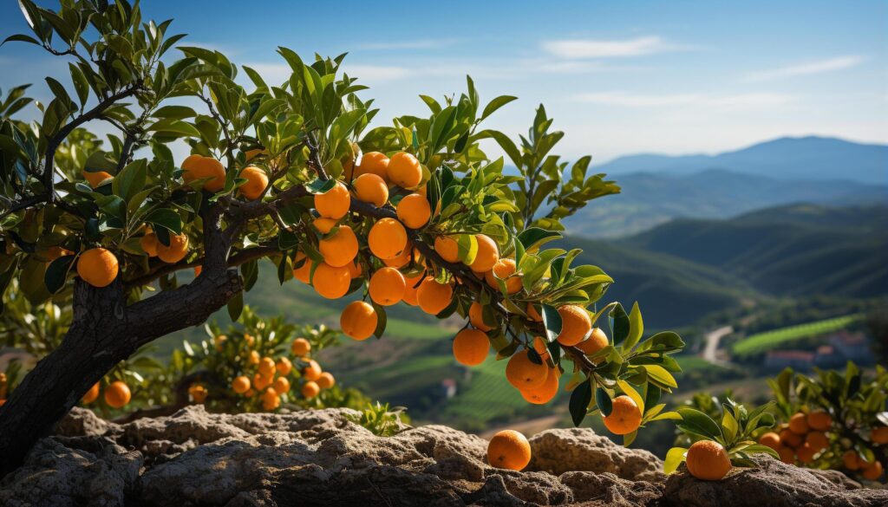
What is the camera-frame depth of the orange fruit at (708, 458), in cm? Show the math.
Edge pixels: (685, 460), (730, 461)
Actual size across the view ≈ 14.3 cm
Size in pixels = sqrt((730 - 685)^2 + (461 - 460)^2) = 45 px
Focal length ≈ 610 px
Distance = focal length * actual size / size in pixels = 610 * 14.3 / 45 = 193.8 cm
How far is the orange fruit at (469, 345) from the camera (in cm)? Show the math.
Edge pixels: (471, 328), (471, 366)
Actual size across the view ≈ 12.2 cm
Size in pixels = 366 - 328 = 38 px
Distance = focal length * actual size / size in pixels = 610 * 12.2 / 38 = 195.8 cm
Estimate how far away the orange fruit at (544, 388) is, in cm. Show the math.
Edge pixels: (526, 400), (560, 373)
Actual size across the view ≈ 13.8 cm
Size in pixels = sqrt((560 - 526)^2 + (400 - 373)^2) = 43 px
Distance = focal length * actual size / size in pixels = 610 * 13.8 / 43 = 195.8 cm
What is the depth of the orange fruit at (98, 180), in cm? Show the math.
Edge pixels: (83, 177), (113, 177)
Actual size across the view ≈ 10.8 cm
Size in pixels = 113 - 83 = 30 px
Distance = focal length * actual size / size in pixels = 610 * 10.8 / 30 = 219.6 cm
